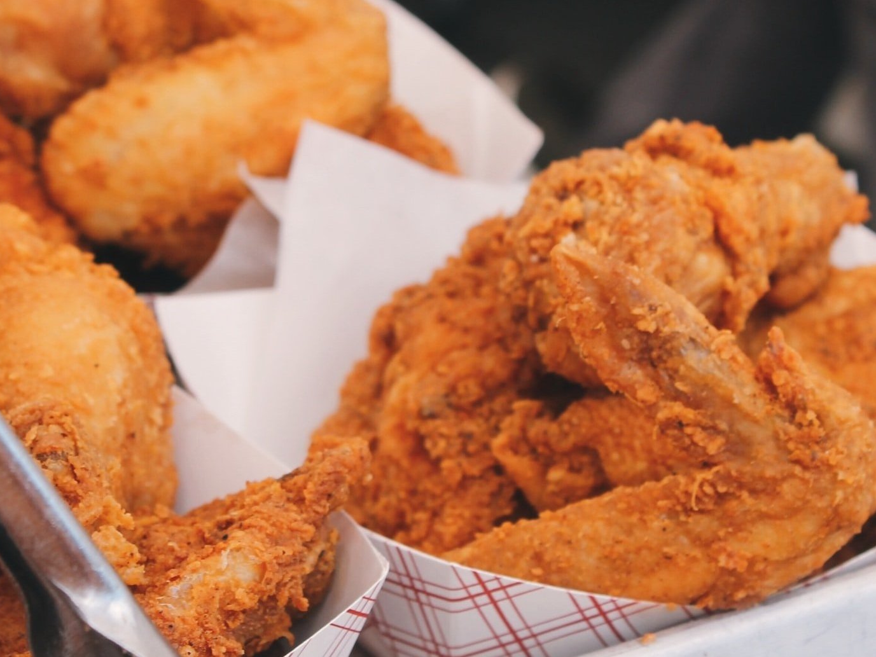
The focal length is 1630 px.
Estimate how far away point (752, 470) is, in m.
0.391
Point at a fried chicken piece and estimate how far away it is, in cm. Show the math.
Pixel: (723, 421)
Endpoints: (551, 272), (828, 556)
Apparent size = √((828 − 551)² + (556 − 272)²) = 397 px
True size ≈ 9.5 cm
Depth = focal length × true size ÷ apparent size = 1630 × 9.5 ÷ 397 = 39.0 cm
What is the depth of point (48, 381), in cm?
41.1
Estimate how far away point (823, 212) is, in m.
0.474
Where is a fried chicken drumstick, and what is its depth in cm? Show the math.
Pixel: (686, 223)
Endpoints: (514, 248), (864, 201)
Apparent size = √((864 − 514)² + (248 − 201)²) = 353 px
True size ≈ 9.5 cm
Depth = focal length × true size ÷ apparent size = 1630 × 9.5 ÷ 353 = 43.9 cm
